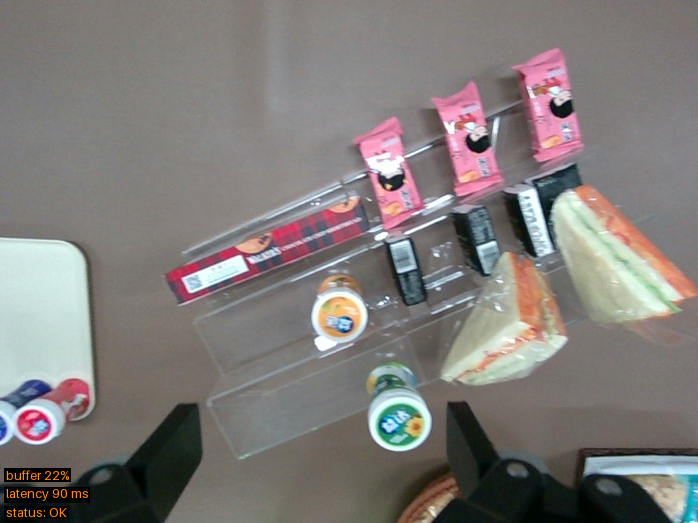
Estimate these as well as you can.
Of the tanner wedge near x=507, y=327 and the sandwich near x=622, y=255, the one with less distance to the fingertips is the tanner wedge.
